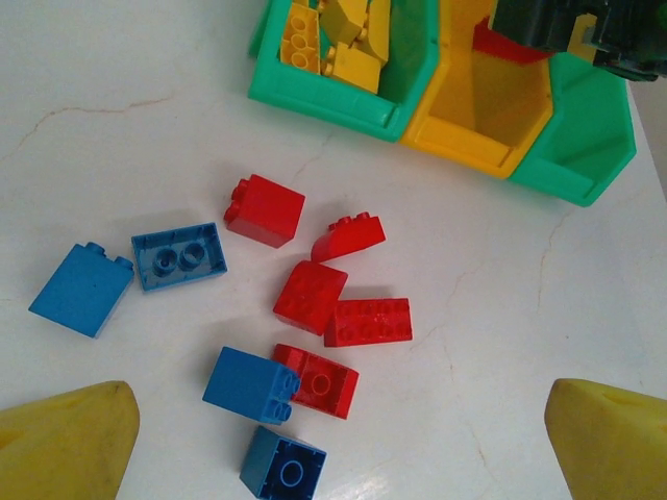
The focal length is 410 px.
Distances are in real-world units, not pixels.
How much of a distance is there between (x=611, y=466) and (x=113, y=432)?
0.320 ft

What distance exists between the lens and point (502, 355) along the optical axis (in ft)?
1.20

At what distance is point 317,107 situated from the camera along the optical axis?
0.29 meters

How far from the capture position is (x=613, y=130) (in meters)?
0.41

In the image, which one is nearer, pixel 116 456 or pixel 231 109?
pixel 116 456

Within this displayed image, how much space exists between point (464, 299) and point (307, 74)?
224 mm

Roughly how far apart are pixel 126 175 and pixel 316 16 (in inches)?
7.38

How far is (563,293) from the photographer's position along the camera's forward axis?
1.381 feet

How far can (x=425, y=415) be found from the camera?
316 millimetres

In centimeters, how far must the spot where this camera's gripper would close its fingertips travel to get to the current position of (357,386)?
21.2

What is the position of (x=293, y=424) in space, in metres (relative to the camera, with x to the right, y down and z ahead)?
(-0.027, 0.115, 0.269)

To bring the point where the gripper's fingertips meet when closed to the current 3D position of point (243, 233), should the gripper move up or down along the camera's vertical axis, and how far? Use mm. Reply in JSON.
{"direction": "up", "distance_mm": 45}

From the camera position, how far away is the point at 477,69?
0.42 metres

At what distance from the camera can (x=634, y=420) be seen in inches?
2.75

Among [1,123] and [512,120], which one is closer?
[1,123]

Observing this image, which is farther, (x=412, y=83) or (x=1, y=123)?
(x=412, y=83)

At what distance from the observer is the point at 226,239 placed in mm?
275

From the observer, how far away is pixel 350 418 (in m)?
0.29

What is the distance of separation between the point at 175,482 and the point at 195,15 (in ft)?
1.03

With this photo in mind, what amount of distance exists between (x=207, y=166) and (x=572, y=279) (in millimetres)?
383

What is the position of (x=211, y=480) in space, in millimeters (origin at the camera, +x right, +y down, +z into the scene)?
(-73, 137, 240)

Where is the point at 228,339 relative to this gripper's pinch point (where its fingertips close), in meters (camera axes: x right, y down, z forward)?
(-0.069, 0.022, 0.168)

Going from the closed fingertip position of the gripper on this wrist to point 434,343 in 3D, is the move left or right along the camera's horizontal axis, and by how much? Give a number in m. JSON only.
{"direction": "right", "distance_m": 0.080}

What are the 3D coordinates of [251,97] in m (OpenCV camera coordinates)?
(-0.056, -0.103, 0.277)

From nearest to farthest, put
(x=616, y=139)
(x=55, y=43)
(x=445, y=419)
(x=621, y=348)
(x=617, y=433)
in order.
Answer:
(x=617, y=433) → (x=55, y=43) → (x=445, y=419) → (x=616, y=139) → (x=621, y=348)

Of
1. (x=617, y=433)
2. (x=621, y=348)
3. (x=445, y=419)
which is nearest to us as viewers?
(x=617, y=433)

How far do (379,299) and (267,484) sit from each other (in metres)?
0.14
